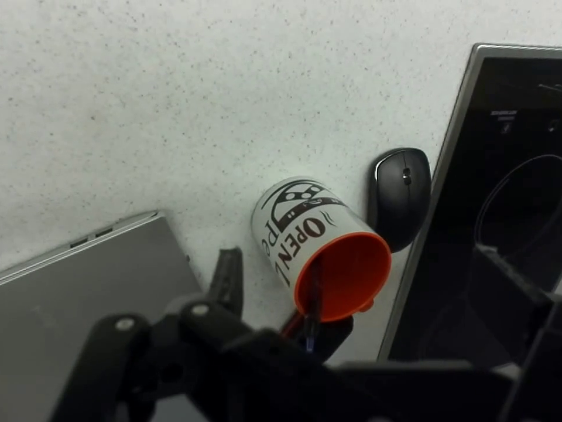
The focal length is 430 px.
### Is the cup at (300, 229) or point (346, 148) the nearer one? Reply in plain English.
Comparing the cup at (300, 229) with point (346, 148), the nearer to the camera is the cup at (300, 229).

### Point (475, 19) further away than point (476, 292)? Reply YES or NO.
YES

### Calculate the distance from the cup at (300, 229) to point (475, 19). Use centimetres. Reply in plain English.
Going straight from the cup at (300, 229) to point (475, 19) covers 23.7 cm.

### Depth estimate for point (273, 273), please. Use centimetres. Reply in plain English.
From the lens, point (273, 273) is about 42.5 cm away.

